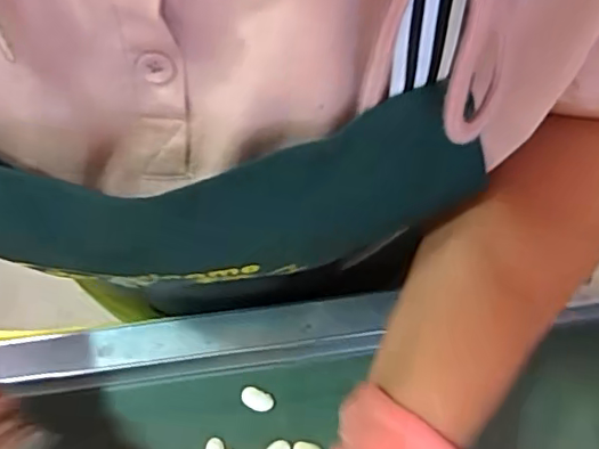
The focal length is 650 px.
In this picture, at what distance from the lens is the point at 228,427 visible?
412 mm

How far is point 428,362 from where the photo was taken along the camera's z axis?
0.890 feet

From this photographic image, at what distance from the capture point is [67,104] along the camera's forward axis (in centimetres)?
21.3

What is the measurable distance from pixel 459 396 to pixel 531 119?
0.376ft

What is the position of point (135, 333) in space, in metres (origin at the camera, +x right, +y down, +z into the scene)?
(-0.111, 0.075, 0.432)

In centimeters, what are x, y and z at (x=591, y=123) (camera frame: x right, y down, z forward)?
(12.8, -4.3, 28.9)

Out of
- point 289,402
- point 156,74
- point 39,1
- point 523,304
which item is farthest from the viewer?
point 289,402

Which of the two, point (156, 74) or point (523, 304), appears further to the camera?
point (523, 304)

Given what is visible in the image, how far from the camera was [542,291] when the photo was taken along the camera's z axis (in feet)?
0.938

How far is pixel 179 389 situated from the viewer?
1.377ft

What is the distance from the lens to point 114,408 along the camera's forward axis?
0.413m

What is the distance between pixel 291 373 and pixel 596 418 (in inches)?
7.82

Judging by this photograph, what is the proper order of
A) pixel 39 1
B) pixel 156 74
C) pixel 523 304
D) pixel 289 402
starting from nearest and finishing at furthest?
pixel 39 1
pixel 156 74
pixel 523 304
pixel 289 402

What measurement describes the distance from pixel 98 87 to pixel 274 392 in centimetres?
26.2

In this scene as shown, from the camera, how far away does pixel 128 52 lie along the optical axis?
20.9 cm

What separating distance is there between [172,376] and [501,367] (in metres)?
0.229

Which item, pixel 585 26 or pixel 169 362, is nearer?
pixel 585 26

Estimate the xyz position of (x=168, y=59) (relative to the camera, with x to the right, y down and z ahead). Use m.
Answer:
(-0.042, -0.052, 0.213)

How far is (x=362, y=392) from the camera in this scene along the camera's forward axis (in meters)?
0.275

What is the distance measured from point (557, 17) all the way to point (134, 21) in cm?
12.9

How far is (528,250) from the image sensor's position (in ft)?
0.942

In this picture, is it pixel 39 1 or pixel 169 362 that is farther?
pixel 169 362

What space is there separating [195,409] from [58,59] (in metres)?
0.274
